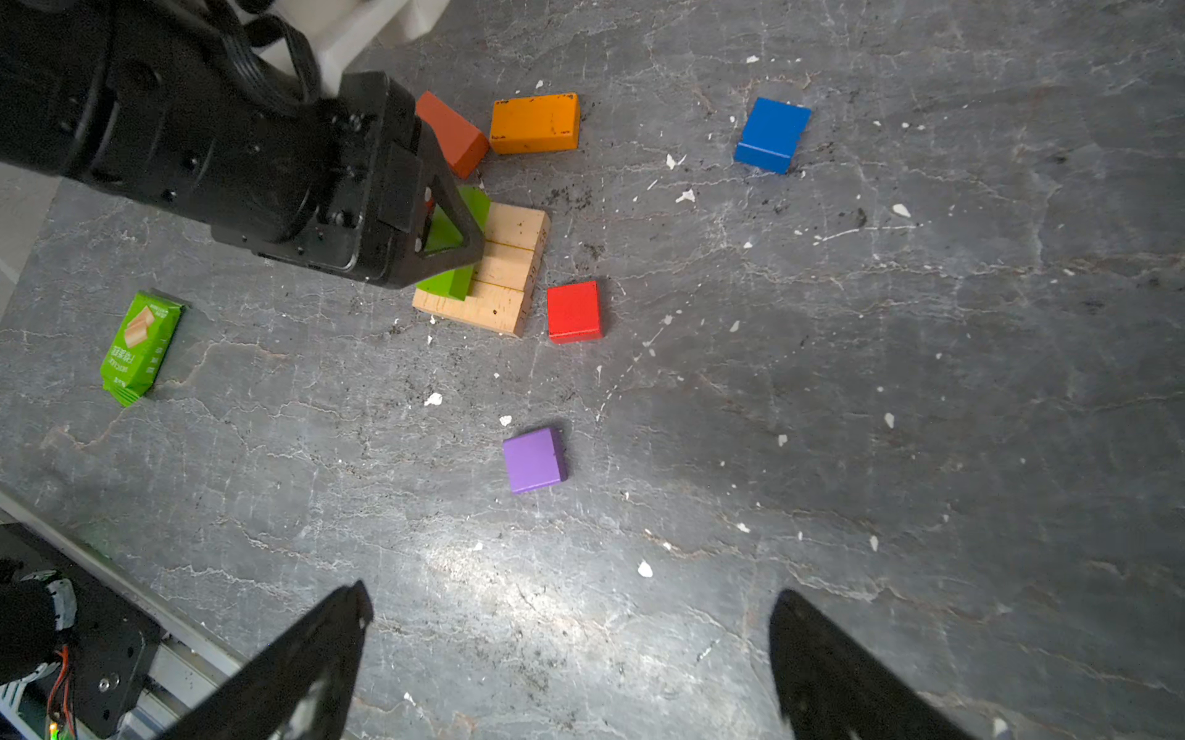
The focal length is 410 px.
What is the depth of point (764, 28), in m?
0.26
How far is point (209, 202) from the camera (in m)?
0.13
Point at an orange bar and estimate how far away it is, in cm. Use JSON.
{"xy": [537, 124], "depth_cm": 26.8}
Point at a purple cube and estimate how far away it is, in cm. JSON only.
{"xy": [532, 453], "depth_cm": 23.3}
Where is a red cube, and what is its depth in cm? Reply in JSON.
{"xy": [574, 301], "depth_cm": 24.2}
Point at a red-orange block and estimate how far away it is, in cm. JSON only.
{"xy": [463, 140], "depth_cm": 28.0}
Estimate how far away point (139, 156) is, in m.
0.11
